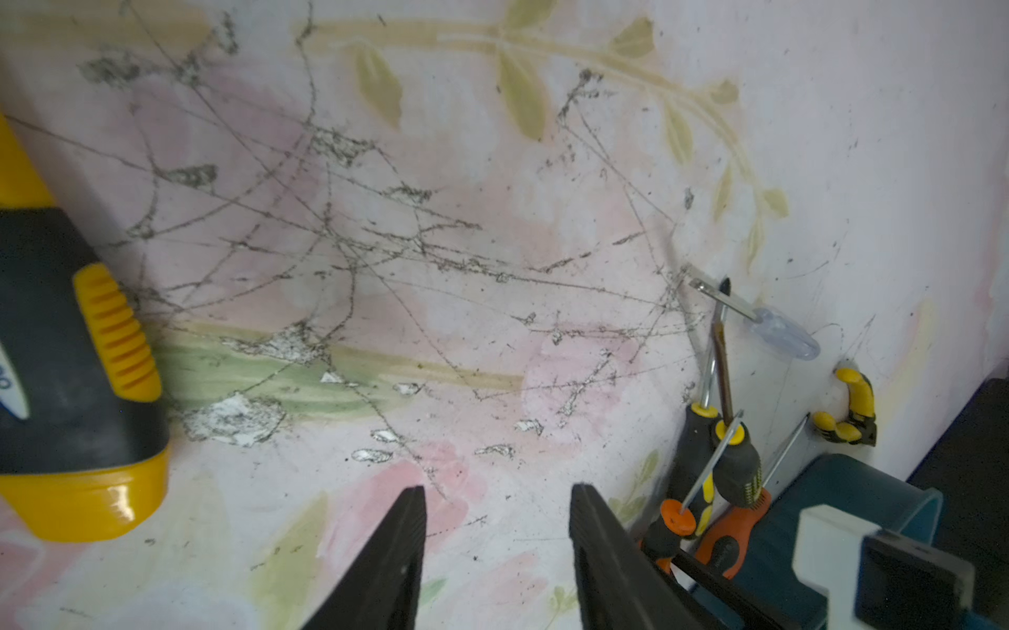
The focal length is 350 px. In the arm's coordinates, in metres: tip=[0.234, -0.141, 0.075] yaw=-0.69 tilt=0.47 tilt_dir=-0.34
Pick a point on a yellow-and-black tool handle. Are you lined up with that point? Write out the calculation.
Yellow-and-black tool handle: at (82, 421)
Where the gripper would land: (436, 393)
Offset right in the image ≈ -0.093 m
Offset up in the image ≈ 0.027 m (as if seen from straight overhead; perspective puts the point's pixel below the landing spot)
Image right, in the arm's axes = (cos(yaw), sin(yaw)) = (cos(-0.69), sin(-0.69)) = (0.771, -0.637)
Image up, in the arm's axes = (-sin(yaw), cos(yaw)) = (0.637, 0.771)
Move = offset right * image right + offset up * image up = -0.093 * (0.771, -0.637) + 0.027 * (0.637, 0.771) = (-0.055, 0.080) m
Goal = tip + move = (0.234, -0.141) + (-0.055, 0.080) = (0.179, -0.061) m
Length of the move = sqrt((-0.055)^2 + 0.080^2) = 0.097 m
Lined up (within 0.02 m)? 0.097 >= 0.02, so no
